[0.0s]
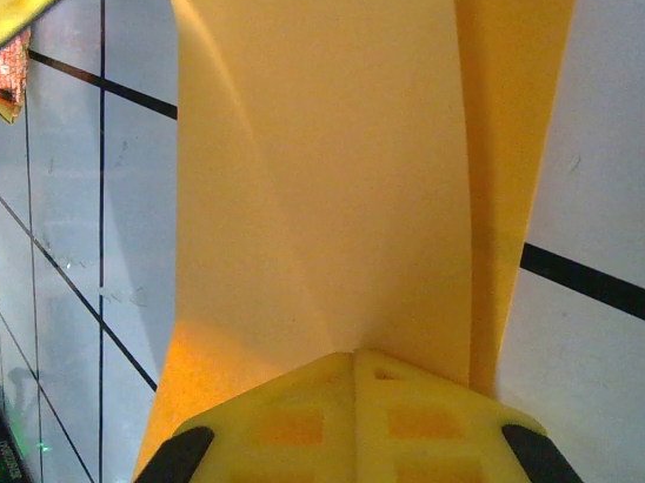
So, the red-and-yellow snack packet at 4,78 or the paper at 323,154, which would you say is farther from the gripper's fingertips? red-and-yellow snack packet
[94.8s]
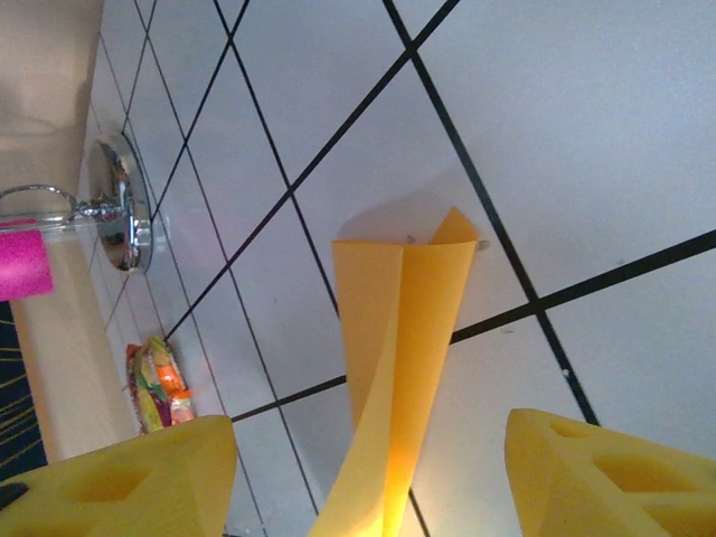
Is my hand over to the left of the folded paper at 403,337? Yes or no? Yes.
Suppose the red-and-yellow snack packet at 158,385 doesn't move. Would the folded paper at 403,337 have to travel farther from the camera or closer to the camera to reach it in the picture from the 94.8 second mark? farther
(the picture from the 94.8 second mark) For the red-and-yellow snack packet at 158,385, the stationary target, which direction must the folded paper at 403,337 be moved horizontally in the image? left
